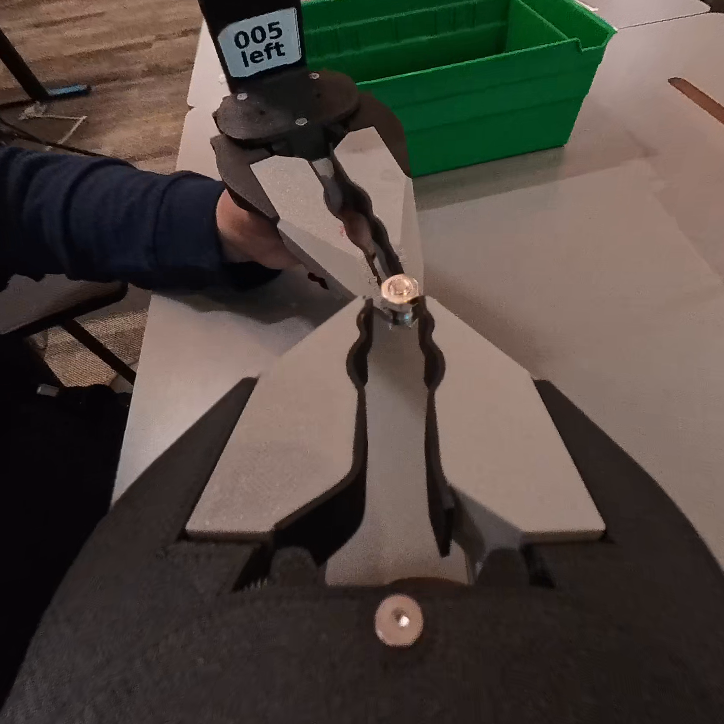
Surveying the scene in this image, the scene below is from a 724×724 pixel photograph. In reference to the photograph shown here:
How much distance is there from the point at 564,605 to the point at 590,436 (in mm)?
36

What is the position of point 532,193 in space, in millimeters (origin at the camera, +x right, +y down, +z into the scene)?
(165, -161, 364)

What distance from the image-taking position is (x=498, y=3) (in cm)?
43.8

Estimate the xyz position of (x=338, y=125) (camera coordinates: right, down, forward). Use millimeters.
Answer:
(-10, -120, 201)

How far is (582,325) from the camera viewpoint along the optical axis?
28.3 cm

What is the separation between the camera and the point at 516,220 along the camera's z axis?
1.147 ft

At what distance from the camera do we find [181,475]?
0.08m

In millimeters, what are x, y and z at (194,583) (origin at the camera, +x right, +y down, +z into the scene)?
(-23, 30, 61)

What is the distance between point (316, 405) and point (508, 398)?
4.2 cm

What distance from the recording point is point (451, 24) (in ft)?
1.47

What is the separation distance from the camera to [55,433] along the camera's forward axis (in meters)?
0.34

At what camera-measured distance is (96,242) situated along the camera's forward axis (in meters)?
0.34

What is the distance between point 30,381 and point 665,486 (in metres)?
0.46

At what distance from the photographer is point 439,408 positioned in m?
0.09

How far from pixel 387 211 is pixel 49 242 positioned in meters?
0.32

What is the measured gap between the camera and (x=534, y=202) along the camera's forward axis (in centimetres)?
35.8

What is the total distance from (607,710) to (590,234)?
1.194 ft
